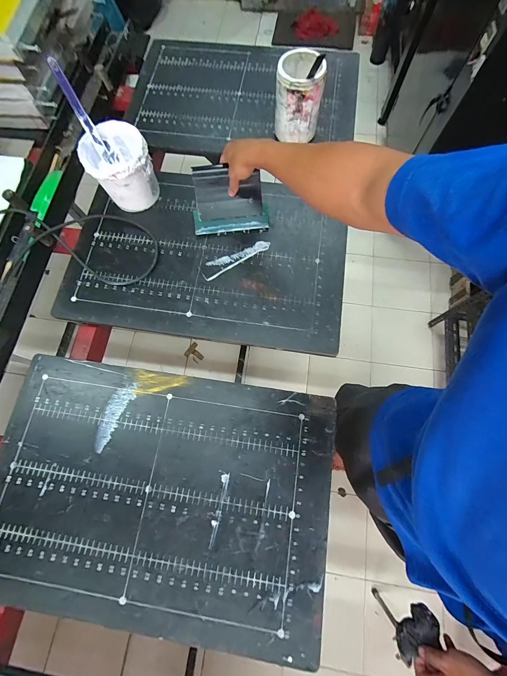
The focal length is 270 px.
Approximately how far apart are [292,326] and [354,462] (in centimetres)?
33.7

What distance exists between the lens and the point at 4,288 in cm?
58.7

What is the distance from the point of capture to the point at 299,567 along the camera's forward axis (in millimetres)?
443

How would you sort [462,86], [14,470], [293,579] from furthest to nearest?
1. [462,86]
2. [14,470]
3. [293,579]

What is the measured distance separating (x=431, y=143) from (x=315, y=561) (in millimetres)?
1636

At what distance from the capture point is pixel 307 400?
0.512 meters

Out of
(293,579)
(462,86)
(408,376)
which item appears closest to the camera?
(293,579)

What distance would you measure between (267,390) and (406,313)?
4.288 ft

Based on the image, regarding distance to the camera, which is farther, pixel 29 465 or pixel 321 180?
pixel 29 465

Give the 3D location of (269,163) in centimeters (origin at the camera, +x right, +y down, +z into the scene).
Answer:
(2.5, -27.9, 43.9)

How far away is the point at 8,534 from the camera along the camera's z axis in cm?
46.6

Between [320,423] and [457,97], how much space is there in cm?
135.7

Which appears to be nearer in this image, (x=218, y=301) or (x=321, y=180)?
(x=321, y=180)

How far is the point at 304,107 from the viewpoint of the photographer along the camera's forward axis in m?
0.599

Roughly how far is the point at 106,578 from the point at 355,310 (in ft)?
4.690

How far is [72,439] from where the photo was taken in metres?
0.503

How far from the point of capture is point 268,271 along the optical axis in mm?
589

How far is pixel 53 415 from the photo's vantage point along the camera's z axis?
1.693 feet

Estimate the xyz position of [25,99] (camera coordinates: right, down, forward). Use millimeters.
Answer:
(-554, -578, 666)

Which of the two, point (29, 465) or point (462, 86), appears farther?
point (462, 86)

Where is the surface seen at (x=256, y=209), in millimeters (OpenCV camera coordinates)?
(7, -282, 602)

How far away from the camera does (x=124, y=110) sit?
31.93 inches

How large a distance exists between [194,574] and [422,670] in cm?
39.6
